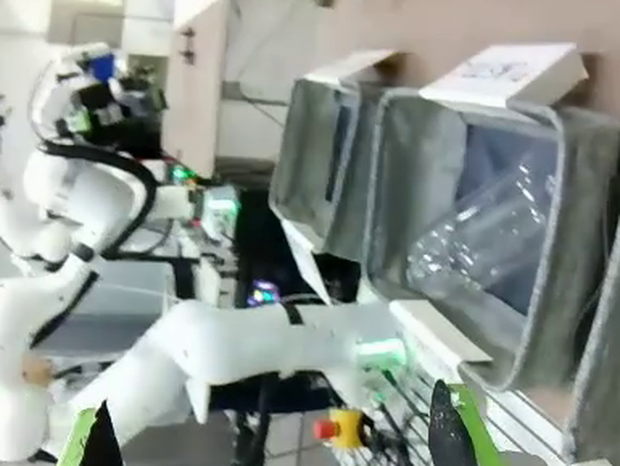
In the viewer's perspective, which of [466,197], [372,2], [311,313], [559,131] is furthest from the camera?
[311,313]

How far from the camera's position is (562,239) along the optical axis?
0.39 m

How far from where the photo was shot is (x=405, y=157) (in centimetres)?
65.1

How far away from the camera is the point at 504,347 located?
1.719ft

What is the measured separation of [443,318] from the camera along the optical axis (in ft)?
1.86

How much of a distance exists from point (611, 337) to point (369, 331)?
25.61 inches

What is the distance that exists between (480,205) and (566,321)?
7.10 inches

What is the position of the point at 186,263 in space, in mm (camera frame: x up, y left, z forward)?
(-129, 529, 2470)

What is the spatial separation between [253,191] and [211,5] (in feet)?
2.23

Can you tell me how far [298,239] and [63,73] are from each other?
0.41 metres

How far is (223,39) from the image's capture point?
1.83 m

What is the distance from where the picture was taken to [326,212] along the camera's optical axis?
93.1 cm

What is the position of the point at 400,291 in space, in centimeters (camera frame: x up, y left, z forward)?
(-6.4, -10.2, 65.5)

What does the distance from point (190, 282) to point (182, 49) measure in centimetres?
100.9

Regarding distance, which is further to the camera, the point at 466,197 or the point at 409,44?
the point at 409,44

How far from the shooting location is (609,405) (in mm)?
370

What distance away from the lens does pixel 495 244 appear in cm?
56.4

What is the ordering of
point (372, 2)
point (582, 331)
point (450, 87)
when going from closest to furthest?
1. point (582, 331)
2. point (450, 87)
3. point (372, 2)

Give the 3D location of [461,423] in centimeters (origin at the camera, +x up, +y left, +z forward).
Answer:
(-4.2, -3.4, 12.3)

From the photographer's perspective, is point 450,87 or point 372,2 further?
point 372,2

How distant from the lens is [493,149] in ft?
1.91

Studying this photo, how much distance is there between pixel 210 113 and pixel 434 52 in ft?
4.34

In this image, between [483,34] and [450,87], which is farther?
[483,34]
